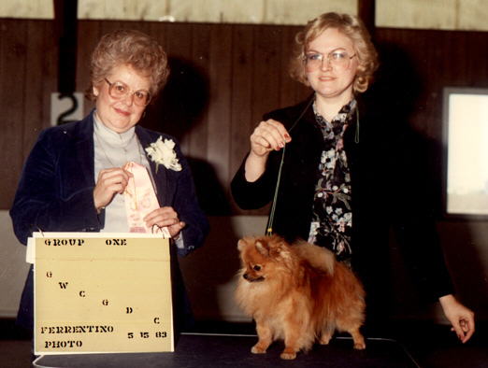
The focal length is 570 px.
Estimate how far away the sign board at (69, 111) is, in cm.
501.6
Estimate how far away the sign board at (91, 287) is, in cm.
134.4
